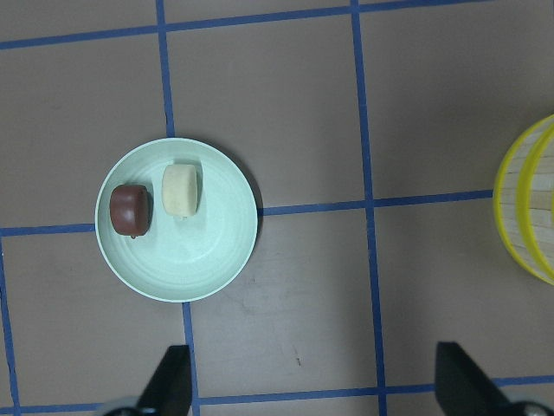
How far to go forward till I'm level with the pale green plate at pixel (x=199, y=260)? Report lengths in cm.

34.9 cm more.

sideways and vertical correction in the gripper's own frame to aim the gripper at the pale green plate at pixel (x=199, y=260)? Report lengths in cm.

To center the pale green plate at pixel (x=199, y=260) on the tool axis, the gripper moves 11.5 cm to the left and 4.5 cm down.

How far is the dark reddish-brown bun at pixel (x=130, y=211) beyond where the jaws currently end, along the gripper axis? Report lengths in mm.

The dark reddish-brown bun at pixel (x=130, y=211) is 318 mm ahead.

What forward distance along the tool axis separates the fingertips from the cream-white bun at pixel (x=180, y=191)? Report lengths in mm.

About 314 mm, forward only.

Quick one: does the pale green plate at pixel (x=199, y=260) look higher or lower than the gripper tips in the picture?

In the picture, the pale green plate at pixel (x=199, y=260) appears higher than the gripper tips.

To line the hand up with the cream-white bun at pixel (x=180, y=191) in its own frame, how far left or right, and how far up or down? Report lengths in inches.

To line the gripper up with the cream-white bun at pixel (x=180, y=191) in its own frame, it should move 5.1 in to the left and 1.8 in up.

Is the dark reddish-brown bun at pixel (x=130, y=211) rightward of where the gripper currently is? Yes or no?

No

